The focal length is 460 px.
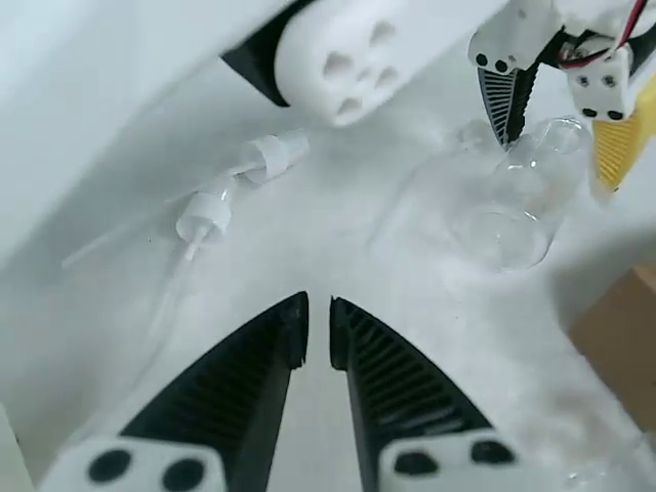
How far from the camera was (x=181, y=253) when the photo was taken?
231 mm

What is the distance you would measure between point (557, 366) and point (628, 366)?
1.12 inches

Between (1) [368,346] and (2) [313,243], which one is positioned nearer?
(1) [368,346]

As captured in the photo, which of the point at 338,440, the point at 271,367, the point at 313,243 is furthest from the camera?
the point at 313,243

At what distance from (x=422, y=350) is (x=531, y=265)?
0.082 meters

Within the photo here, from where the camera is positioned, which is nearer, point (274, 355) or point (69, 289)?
point (274, 355)

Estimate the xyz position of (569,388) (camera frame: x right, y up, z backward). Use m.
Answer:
(0.102, -0.063, -0.204)

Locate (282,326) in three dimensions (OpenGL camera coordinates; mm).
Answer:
(-14, -21, -122)

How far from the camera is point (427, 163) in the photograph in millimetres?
289

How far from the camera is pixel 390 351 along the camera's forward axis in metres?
0.111

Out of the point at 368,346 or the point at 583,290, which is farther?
the point at 583,290

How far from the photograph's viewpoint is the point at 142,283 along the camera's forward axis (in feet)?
0.719

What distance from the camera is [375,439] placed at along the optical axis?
0.270 ft

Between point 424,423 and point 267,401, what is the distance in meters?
0.035

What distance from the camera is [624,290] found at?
183 mm

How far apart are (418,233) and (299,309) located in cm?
13.5

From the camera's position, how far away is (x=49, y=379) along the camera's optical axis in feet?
0.618

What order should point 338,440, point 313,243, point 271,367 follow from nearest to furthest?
point 271,367, point 338,440, point 313,243

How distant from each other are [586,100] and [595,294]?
0.098m

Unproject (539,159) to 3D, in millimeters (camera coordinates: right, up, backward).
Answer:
(127, 54, -289)

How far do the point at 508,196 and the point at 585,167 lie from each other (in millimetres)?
65

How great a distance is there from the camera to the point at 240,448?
0.265 feet

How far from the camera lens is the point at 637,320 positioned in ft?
0.592
